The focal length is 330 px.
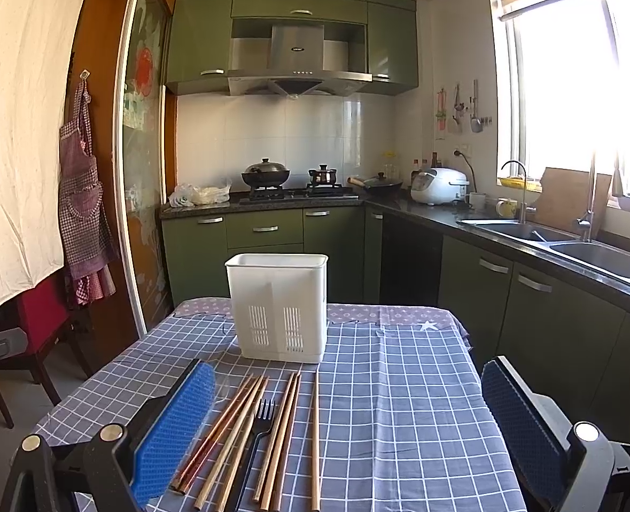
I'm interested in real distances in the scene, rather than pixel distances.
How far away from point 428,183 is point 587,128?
930 mm

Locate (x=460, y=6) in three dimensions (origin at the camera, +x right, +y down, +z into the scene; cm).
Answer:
(89.8, -166.5, 153.7)

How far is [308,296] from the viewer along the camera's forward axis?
1.485 ft

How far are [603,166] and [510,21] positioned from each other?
106.2 centimetres

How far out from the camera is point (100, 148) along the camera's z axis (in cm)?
117.2

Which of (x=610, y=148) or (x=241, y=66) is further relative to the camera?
(x=241, y=66)

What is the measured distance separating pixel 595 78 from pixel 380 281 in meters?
1.628

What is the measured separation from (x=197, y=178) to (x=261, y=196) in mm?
562

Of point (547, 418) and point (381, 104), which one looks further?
point (381, 104)

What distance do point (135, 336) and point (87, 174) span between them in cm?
78.7

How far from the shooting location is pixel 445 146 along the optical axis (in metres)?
1.978

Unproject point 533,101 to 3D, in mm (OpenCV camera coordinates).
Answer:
(1134, -850, 1333)

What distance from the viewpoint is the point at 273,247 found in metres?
2.020

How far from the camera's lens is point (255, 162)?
2361mm

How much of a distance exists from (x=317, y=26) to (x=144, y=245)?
1.815 metres

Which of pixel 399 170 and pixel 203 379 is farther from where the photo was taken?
pixel 399 170

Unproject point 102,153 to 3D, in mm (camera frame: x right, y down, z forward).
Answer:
(-939, -457, 1176)

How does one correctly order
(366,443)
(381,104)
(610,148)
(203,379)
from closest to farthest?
(203,379) < (366,443) < (610,148) < (381,104)

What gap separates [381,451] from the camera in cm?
30.7

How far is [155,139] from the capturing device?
5.882ft

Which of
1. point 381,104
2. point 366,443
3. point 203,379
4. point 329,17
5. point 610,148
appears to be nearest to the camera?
point 203,379

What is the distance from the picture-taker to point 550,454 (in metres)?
0.054

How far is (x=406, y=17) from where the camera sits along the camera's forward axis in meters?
1.918
